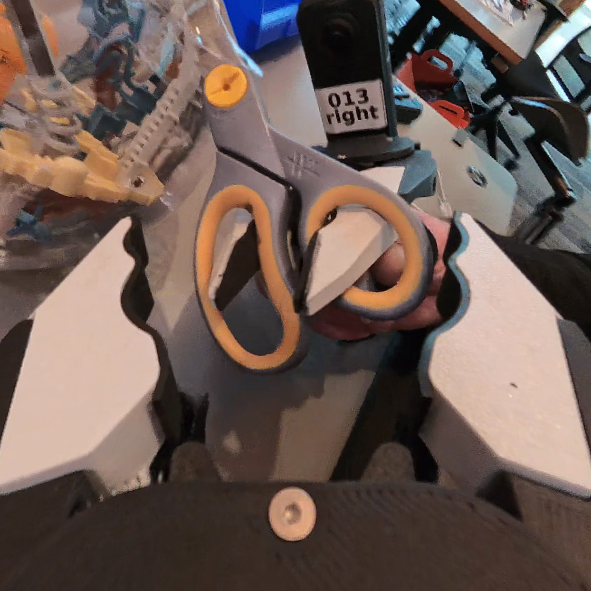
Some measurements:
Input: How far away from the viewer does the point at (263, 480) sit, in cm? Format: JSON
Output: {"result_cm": 23.9}
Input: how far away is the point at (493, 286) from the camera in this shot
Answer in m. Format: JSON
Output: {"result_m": 0.094}
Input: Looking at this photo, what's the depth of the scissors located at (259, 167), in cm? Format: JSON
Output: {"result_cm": 13.5}
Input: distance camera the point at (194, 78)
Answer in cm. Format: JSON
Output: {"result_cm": 13.7}
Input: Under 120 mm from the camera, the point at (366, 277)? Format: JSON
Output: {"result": false}
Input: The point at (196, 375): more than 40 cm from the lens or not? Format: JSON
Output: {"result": false}
